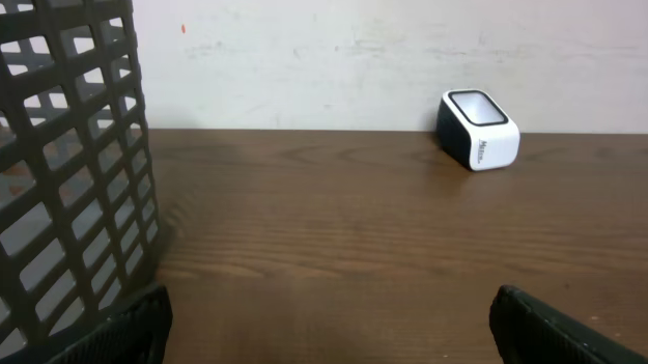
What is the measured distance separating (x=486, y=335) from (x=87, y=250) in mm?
313

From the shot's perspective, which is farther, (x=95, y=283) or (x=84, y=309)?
(x=95, y=283)

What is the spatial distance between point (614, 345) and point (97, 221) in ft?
0.874

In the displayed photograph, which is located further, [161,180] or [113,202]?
[161,180]

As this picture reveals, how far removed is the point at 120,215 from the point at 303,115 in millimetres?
390

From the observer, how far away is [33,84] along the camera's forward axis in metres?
0.159

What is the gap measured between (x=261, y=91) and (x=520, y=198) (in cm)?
43.8

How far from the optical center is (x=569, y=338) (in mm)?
64

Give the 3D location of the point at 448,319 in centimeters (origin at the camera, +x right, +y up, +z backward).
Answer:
(10.7, -11.8, -28.5)

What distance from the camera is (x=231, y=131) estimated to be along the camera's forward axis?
0.612m

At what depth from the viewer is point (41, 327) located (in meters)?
0.173

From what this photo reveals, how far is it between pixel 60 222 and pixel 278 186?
11.22 inches

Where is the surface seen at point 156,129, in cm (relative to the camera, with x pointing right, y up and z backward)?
(-30.5, 9.6, -61.4)

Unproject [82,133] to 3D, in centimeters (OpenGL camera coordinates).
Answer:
(-14.4, 2.9, -20.1)

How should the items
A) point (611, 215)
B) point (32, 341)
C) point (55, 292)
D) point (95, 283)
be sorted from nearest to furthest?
point (32, 341) → point (55, 292) → point (95, 283) → point (611, 215)

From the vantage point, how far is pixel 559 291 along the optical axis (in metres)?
0.311

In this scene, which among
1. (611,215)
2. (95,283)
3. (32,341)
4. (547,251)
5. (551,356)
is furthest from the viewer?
(611,215)

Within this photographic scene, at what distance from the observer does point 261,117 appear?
2.020 ft

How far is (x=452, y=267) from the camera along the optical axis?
0.337 meters

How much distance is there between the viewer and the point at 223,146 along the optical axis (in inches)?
22.12

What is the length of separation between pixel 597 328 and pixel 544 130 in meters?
0.475

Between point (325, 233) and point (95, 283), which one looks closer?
point (95, 283)

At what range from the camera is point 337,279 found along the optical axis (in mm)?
322
